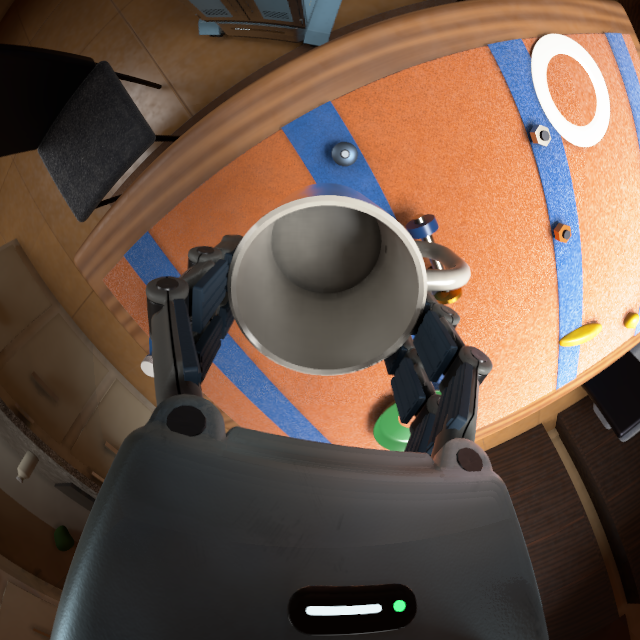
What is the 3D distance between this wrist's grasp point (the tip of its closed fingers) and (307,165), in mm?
419

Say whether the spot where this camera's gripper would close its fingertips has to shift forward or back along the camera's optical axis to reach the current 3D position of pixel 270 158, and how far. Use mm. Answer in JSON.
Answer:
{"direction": "forward", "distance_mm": 317}

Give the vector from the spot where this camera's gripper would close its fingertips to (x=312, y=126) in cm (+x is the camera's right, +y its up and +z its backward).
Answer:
(-1.3, 33.2, -28.1)

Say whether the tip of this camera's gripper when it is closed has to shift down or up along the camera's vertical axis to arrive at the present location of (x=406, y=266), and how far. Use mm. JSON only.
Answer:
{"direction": "up", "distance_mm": 21}

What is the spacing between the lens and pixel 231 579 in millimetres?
26

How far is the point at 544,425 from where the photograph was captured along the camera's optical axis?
2177 mm

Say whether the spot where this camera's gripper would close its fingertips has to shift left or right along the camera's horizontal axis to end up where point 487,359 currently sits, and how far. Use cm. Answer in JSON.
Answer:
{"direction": "right", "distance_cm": 6.5}

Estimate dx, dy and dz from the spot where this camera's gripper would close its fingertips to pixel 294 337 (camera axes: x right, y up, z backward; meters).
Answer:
(-0.015, -0.016, -0.016)

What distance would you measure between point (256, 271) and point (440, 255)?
0.362 ft

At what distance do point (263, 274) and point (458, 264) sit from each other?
0.374 ft

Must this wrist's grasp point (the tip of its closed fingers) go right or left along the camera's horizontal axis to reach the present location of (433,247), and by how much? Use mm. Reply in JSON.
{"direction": "right", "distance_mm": 72}

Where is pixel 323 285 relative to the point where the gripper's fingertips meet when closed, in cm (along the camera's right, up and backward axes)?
(0.3, 2.0, -6.7)

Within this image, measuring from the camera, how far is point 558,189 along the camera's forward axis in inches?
17.64

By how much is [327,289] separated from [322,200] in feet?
0.38

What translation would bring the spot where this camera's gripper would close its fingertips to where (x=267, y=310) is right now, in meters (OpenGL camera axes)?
(-0.030, -0.001, -0.014)

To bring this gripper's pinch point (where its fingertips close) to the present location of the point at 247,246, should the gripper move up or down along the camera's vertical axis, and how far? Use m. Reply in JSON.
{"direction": "up", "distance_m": 0.024}

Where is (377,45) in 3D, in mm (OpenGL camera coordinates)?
(103, 492, -347)

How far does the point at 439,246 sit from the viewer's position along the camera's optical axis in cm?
16.8

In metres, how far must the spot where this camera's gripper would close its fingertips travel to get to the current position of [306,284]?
0.07

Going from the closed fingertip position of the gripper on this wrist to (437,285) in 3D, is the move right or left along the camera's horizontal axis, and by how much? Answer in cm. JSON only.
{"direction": "right", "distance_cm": 5.7}
